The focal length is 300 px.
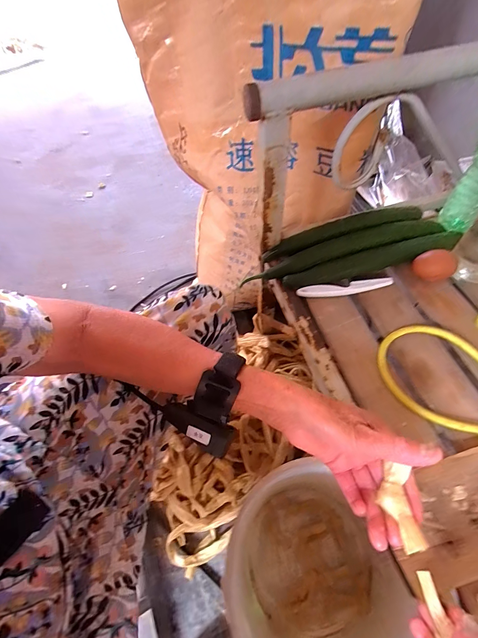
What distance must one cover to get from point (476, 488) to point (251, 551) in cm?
44.7

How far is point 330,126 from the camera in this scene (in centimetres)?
42.5

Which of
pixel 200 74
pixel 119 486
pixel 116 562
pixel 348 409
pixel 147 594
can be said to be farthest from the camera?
pixel 147 594

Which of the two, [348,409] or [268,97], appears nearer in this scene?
[348,409]

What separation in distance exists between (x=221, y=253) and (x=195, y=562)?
610 mm

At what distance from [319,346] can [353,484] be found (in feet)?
0.547

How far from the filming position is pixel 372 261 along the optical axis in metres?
0.431

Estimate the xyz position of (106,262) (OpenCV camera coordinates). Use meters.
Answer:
(-0.447, -0.191, 1.008)

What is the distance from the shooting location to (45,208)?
3.730 ft

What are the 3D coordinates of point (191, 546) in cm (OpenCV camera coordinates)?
(-9.0, 43.1, 56.7)

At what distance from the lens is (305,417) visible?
0.251 meters

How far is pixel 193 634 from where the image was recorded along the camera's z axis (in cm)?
50.9

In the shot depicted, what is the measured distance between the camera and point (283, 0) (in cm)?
36.0

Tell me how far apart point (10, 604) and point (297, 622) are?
48.1cm

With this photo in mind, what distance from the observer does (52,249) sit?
3.530ft

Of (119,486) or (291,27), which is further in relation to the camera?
(291,27)

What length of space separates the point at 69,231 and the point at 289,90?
0.982 m

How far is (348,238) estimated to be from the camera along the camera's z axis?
0.446 metres

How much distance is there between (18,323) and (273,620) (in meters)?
0.617

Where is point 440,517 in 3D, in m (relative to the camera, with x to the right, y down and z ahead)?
(0.182, 0.179, 0.270)

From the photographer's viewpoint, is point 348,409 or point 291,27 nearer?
point 348,409

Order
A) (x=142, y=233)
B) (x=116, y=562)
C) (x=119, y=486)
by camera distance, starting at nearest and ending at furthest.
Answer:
(x=116, y=562) < (x=119, y=486) < (x=142, y=233)

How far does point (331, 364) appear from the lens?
37.6 centimetres
